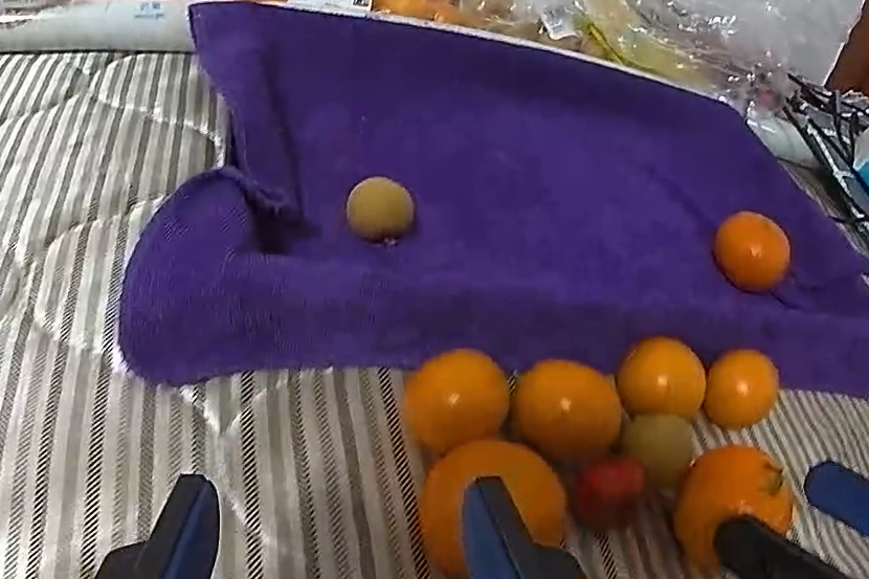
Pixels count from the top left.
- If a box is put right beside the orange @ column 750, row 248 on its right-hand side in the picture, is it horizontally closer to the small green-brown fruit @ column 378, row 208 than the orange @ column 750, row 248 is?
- No
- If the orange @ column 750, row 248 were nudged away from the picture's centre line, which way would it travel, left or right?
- Right
